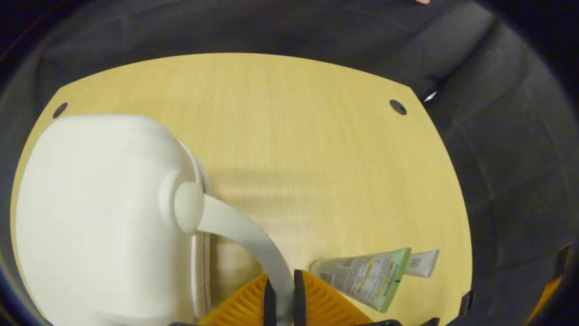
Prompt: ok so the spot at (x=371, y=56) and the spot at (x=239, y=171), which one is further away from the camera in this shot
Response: spot at (x=371, y=56)

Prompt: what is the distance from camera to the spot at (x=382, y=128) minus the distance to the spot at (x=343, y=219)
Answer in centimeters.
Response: 13.9

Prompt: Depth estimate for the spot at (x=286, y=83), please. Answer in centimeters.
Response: 42.4

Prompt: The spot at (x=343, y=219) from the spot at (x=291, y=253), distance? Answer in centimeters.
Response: 10.1

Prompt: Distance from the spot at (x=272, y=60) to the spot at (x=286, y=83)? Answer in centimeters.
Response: 12.0

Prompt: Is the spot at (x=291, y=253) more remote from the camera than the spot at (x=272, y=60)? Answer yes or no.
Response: No.

